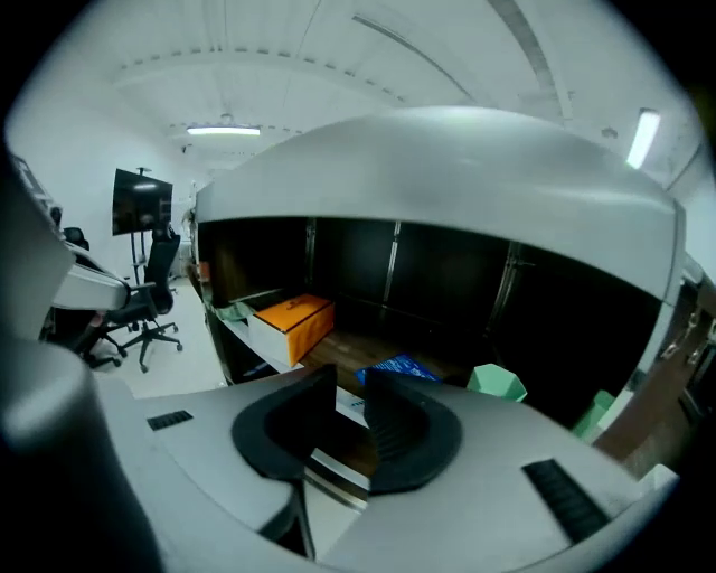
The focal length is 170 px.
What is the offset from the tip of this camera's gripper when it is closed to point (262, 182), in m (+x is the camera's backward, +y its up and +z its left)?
(-0.049, 0.166, 0.095)

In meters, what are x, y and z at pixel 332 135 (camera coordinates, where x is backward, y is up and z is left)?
(-0.107, 0.118, 0.017)

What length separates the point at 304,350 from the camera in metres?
0.283

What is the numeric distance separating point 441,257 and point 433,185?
45.1 centimetres

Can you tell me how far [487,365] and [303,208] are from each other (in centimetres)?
27.5

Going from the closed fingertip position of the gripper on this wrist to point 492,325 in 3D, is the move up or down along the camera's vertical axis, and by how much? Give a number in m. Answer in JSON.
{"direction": "down", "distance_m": 0.070}

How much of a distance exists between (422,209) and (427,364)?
308 millimetres

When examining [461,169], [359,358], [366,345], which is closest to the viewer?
[461,169]

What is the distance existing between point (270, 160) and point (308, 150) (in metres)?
0.057

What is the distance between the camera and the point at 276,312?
28.2cm

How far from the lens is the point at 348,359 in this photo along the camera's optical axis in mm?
298

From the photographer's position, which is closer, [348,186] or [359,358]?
[348,186]

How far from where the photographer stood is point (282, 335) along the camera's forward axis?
23.5cm

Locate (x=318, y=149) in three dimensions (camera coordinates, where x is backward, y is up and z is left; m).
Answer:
(-0.116, 0.112, 0.030)

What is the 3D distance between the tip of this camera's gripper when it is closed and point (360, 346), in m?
0.250

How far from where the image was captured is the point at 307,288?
0.679 metres

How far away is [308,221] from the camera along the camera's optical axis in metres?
0.671

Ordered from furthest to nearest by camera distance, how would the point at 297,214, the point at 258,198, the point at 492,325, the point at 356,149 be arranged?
the point at 492,325 > the point at 258,198 > the point at 297,214 > the point at 356,149

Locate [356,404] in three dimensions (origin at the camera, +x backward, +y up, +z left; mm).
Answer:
(-210, -169, -2)

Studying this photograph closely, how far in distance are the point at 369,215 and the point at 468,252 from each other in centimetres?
46.6

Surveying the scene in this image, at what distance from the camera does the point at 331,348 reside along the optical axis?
32.4 centimetres

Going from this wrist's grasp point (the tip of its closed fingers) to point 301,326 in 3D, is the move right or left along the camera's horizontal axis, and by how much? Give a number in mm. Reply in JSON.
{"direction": "left", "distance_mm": 81}

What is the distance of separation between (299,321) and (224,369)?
0.456m

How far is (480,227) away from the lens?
80 millimetres

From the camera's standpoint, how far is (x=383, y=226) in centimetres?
54.8

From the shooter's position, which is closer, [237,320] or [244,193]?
[244,193]

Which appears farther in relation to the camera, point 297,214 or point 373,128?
point 297,214
